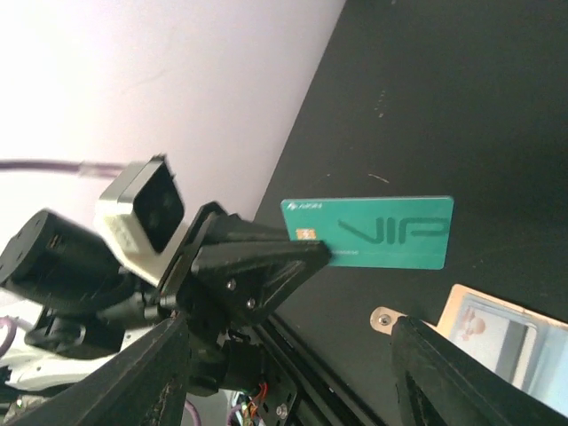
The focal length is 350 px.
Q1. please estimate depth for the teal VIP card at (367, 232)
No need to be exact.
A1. around 19 cm

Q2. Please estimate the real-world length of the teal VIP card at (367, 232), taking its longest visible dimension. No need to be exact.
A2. around 8 cm

